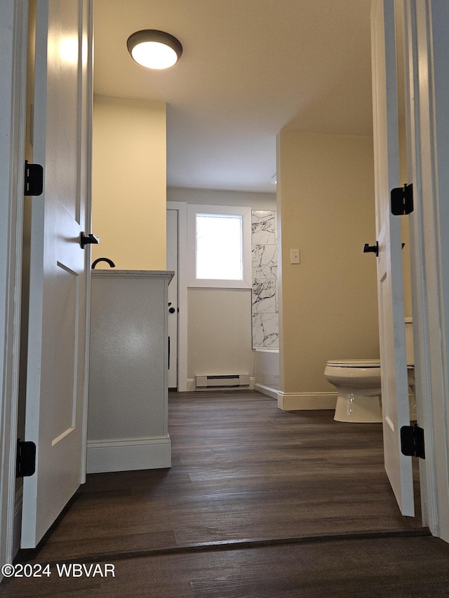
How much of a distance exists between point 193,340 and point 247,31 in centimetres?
343

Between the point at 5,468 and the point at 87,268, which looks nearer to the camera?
the point at 5,468

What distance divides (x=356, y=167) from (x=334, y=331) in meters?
1.49

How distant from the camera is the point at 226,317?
562 centimetres

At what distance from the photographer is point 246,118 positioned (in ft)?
13.0

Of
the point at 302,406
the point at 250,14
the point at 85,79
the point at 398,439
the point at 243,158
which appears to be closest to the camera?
the point at 398,439

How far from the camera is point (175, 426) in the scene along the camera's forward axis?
312cm

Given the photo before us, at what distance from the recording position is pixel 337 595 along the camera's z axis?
102cm

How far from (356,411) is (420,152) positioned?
2.27 meters

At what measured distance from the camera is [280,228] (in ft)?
13.2

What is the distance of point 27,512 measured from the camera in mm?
1177

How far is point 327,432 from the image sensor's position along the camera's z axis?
2.90m

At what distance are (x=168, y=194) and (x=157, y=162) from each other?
1.99 m

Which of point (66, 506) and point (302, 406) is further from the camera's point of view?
point (302, 406)

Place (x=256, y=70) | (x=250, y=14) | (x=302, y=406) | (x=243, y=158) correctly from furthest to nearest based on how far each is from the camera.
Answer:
(x=243, y=158) > (x=302, y=406) > (x=256, y=70) > (x=250, y=14)

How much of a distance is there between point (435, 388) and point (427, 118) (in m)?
0.77

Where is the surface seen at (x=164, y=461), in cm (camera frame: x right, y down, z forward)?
(-27, 72, 208)

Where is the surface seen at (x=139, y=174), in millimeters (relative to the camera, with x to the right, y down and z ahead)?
(-657, -965, 3633)

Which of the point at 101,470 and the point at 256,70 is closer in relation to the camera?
the point at 101,470

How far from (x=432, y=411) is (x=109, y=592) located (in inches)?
37.7

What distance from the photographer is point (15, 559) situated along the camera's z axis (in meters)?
1.16

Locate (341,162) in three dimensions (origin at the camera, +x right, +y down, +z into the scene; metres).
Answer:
(1.05, -1.22, 4.20)

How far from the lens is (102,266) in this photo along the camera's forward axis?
11.7 ft
